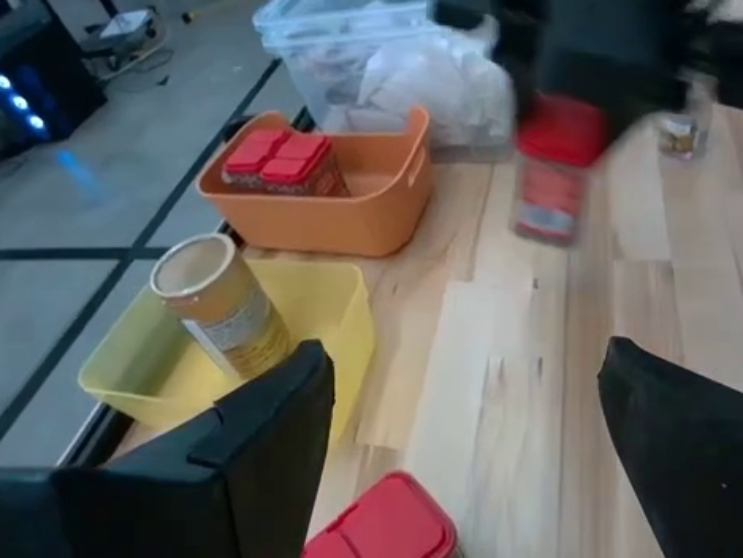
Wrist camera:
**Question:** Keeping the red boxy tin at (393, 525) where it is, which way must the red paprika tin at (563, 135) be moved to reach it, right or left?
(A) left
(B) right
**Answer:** (A)

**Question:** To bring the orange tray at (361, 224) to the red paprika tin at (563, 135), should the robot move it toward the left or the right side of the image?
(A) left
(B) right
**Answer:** (B)

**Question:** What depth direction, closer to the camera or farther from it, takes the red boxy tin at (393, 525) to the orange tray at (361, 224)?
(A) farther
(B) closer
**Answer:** (A)

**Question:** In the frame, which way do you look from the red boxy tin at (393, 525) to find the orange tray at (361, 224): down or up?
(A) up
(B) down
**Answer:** (A)

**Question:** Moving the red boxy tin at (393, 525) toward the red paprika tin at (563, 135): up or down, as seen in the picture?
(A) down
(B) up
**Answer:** (B)

